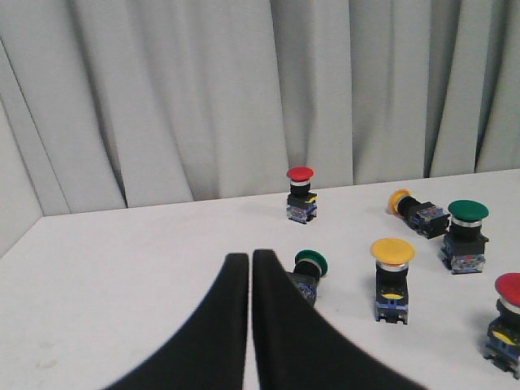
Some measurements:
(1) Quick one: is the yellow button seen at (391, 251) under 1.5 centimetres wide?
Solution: no
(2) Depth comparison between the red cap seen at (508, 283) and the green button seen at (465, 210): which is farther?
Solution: the green button
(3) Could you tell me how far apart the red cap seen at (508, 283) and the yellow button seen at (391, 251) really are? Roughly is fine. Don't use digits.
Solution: nine centimetres
